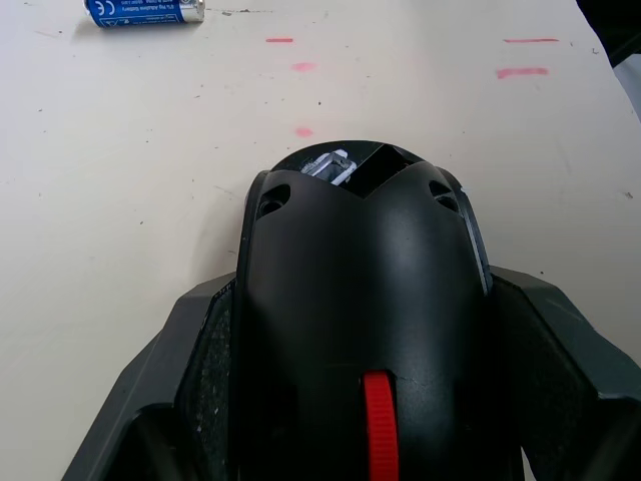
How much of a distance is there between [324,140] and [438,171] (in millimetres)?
47

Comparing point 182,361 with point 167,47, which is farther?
point 167,47

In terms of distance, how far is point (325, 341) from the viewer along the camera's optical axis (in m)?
0.08

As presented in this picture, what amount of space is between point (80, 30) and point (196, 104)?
74 millimetres

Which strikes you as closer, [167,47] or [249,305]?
[249,305]

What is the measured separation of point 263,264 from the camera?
8.8cm

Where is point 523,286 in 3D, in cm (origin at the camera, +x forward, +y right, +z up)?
(7.9, 4.1, -0.9)

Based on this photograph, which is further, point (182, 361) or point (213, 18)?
point (213, 18)

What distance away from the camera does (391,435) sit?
63mm

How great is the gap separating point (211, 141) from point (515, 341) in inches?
4.45

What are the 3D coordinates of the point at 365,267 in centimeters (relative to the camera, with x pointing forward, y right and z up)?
(8.4, 0.9, -0.6)

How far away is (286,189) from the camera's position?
10.2 centimetres

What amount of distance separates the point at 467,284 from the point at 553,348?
2.4cm

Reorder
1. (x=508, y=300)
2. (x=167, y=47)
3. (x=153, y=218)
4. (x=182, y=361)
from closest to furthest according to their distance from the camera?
(x=182, y=361) → (x=508, y=300) → (x=153, y=218) → (x=167, y=47)

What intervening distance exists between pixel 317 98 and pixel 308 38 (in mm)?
36

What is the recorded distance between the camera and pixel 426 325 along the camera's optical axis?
0.255ft

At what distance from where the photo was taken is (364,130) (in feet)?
0.46

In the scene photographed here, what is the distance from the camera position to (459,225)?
9.5 centimetres

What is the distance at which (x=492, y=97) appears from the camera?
147 mm

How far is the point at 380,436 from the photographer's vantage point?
0.06 metres

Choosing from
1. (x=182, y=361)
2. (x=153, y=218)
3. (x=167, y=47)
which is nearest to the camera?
(x=182, y=361)

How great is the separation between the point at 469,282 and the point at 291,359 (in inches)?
1.64

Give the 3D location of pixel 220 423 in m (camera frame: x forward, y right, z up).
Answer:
(0.069, -0.018, -0.032)
